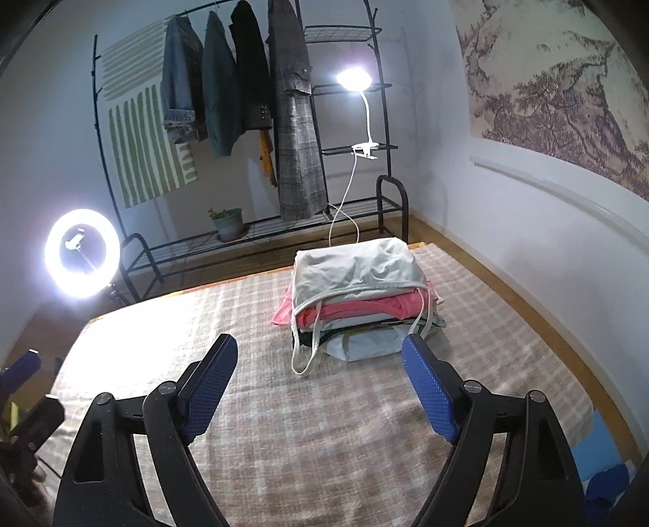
the table at (284, 426) depth = 29.6 cm.
extra depth of point (422, 303) over point (269, 470) = 14.6 cm.
camera depth of point (507, 304) = 42.2 cm.
camera-to-point (259, 252) distance = 144.7 cm.
closer: point (412, 78) or point (454, 265) = Point (454, 265).
point (352, 168) range from camera = 149.6 cm.
